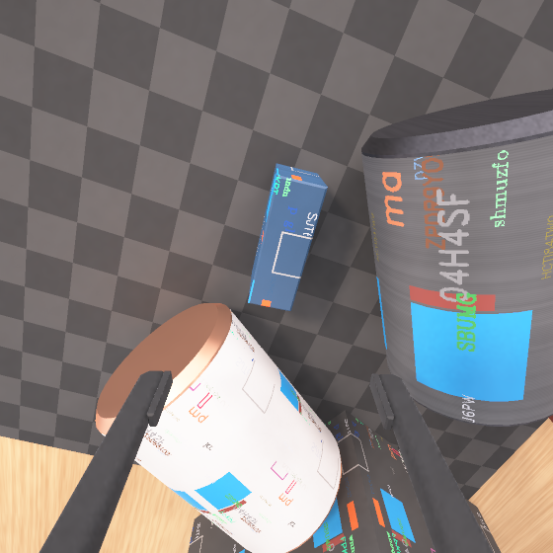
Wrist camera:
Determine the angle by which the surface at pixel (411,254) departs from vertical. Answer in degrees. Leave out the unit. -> 36
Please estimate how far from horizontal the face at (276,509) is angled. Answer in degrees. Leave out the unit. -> 20
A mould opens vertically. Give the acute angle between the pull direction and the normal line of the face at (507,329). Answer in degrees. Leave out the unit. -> 13
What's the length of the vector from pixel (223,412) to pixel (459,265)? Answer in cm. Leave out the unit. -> 9.9
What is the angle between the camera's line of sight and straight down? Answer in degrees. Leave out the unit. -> 26
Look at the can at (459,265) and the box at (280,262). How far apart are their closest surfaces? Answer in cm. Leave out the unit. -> 1.4
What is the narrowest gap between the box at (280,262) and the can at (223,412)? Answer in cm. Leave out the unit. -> 1.1
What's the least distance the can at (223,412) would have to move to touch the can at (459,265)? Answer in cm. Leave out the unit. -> 4.6
